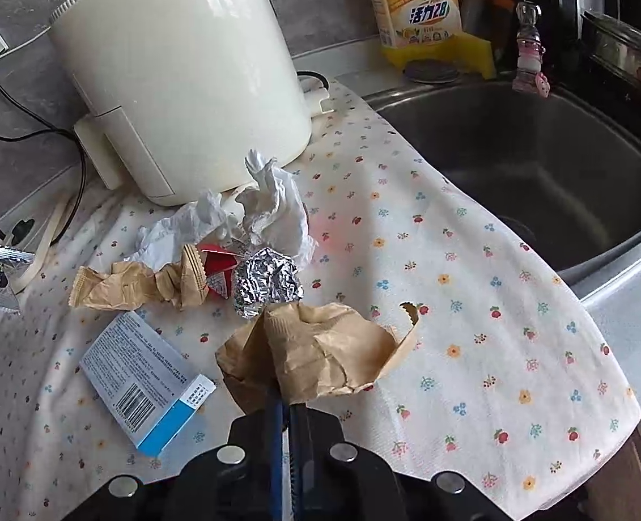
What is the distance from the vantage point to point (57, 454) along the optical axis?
187mm

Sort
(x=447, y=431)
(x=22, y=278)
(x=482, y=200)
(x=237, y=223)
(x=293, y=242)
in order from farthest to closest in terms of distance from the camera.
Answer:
1. (x=482, y=200)
2. (x=22, y=278)
3. (x=237, y=223)
4. (x=293, y=242)
5. (x=447, y=431)

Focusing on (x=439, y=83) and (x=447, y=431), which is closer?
(x=447, y=431)

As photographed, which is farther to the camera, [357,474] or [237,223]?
[237,223]

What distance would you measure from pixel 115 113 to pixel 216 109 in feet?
0.31

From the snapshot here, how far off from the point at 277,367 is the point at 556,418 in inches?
6.16

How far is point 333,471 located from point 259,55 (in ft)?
1.00

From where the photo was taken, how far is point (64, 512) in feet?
0.50

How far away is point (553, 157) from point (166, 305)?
1.793 ft

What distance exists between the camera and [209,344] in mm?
231

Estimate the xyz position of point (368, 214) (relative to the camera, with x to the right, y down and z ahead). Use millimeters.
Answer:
(36, -34, 254)

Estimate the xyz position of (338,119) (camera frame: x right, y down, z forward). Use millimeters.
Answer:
(23, -158, 370)

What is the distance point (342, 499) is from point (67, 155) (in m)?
0.63

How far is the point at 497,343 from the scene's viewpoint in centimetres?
17.8

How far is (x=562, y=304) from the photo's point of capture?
179 mm

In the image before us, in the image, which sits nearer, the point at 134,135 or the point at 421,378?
the point at 421,378

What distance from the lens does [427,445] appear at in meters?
0.15

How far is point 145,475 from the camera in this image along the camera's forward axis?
6.73 inches

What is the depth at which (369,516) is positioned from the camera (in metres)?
0.05

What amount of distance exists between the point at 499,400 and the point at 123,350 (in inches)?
9.67

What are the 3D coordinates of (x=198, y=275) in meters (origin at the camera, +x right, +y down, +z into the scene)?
(-0.082, 0.009, 0.224)

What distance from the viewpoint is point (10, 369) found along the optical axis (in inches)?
10.25

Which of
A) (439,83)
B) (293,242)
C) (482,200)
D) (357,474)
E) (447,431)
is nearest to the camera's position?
(357,474)
